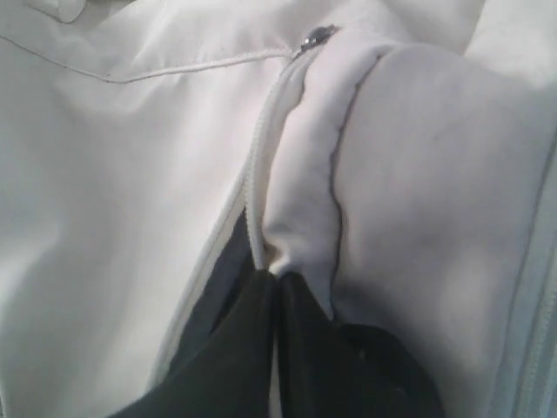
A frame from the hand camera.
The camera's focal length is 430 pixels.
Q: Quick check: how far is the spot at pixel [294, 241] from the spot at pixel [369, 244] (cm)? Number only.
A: 2.1
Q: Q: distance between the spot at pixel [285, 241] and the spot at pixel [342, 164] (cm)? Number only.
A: 2.7
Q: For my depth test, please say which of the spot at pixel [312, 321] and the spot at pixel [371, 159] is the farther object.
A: spot at pixel [371, 159]
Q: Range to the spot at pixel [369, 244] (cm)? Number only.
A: 11.8
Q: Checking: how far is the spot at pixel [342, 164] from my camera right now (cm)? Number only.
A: 12.0
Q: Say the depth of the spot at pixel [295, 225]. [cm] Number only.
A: 11.6
